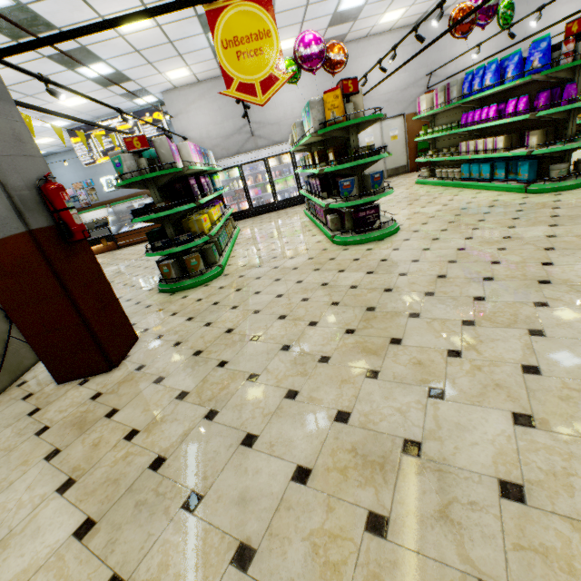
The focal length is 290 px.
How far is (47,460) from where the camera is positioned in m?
2.17

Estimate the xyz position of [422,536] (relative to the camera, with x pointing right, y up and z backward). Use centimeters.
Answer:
(56, -105, -124)

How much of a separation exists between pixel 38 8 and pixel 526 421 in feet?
28.7

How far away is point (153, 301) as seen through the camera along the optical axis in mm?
4961

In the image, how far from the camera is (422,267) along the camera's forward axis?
3654 millimetres

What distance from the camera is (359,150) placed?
15.3 feet

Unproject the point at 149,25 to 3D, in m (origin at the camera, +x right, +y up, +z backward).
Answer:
(-3.12, 5.85, -6.42)

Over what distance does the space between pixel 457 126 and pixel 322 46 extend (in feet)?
12.2

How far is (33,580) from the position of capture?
1445mm

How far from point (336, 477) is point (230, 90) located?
309 cm

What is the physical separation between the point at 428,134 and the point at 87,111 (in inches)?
461

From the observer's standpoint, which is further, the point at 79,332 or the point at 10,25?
the point at 10,25

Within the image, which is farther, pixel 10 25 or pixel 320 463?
pixel 10 25

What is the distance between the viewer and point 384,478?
1.48m

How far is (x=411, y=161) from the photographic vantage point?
40.2 feet

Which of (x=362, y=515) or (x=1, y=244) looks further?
(x=1, y=244)

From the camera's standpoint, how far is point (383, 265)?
4004 millimetres

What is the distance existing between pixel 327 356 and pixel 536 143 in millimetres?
5981

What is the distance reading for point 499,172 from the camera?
6180 millimetres

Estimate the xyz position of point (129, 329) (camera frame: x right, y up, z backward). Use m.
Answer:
(-1.99, -0.49, -3.58)

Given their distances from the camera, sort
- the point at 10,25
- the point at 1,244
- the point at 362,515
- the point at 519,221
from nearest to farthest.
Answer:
the point at 362,515 → the point at 1,244 → the point at 519,221 → the point at 10,25

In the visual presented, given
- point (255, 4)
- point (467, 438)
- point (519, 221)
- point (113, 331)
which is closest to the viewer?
point (467, 438)

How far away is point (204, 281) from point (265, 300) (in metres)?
1.77
